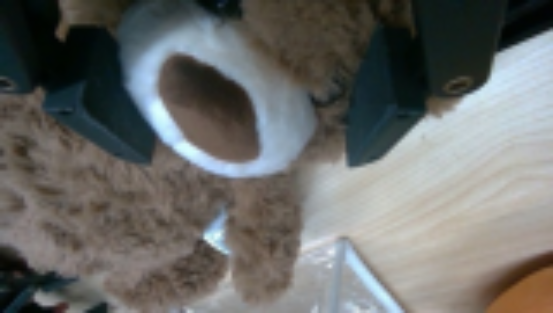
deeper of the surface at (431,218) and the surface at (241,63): the surface at (431,218)
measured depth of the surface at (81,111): 2.7in
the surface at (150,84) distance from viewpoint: 3.3in
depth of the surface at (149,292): 8.0in
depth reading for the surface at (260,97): 3.4in
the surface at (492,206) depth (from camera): 7.5in
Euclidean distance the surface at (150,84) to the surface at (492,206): 8.7in
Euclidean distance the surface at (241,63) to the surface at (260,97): 0.4in
